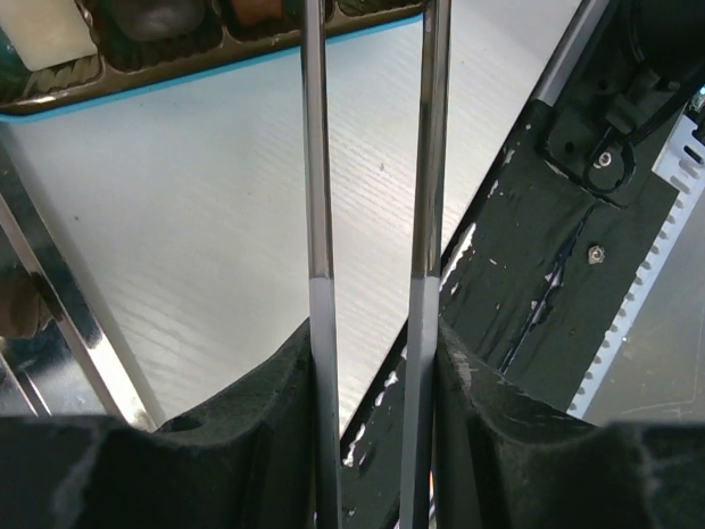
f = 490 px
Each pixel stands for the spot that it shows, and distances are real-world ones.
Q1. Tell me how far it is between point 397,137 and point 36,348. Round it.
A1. 20 cm

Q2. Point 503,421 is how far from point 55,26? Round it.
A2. 19 cm

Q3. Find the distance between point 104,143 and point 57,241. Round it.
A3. 5 cm

